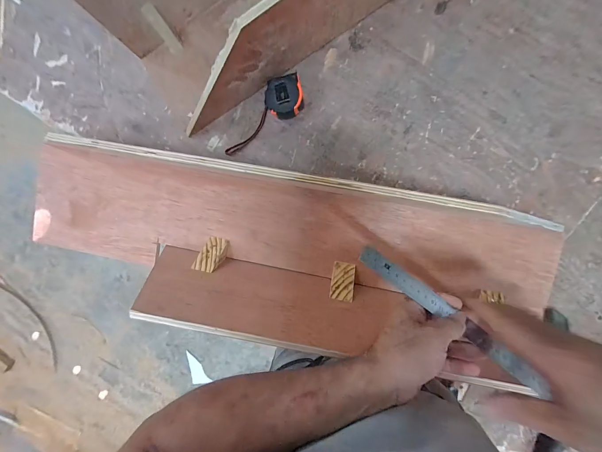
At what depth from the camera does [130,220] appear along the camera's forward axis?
0.55 m

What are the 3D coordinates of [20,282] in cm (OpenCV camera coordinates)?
(-137.8, 27.5, 136.2)

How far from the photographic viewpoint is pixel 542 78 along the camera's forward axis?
0.45 meters

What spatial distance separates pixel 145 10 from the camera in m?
0.45

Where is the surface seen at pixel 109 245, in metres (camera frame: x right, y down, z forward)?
(-0.388, 0.039, 0.563)

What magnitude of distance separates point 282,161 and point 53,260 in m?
1.46

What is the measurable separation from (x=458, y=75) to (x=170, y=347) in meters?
1.55

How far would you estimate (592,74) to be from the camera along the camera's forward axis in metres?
0.44

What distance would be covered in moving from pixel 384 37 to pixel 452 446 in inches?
22.22

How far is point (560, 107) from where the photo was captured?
450mm

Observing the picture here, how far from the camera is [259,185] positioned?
1.671 ft

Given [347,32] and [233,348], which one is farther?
[233,348]

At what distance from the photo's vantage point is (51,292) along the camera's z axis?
4.566 ft

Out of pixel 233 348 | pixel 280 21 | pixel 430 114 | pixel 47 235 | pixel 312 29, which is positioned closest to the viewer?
pixel 280 21

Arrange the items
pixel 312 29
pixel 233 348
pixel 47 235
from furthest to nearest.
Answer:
pixel 233 348
pixel 47 235
pixel 312 29

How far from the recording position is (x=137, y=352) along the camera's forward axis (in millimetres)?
1379

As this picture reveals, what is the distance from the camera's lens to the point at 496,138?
1.545 ft

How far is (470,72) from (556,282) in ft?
1.27

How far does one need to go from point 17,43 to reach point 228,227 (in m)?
0.56

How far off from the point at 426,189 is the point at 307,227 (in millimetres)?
222

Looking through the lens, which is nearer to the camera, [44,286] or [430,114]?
[430,114]

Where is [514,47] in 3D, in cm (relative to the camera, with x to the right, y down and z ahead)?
(34.6, -28.8, 44.9)

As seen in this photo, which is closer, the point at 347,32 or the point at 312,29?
the point at 312,29
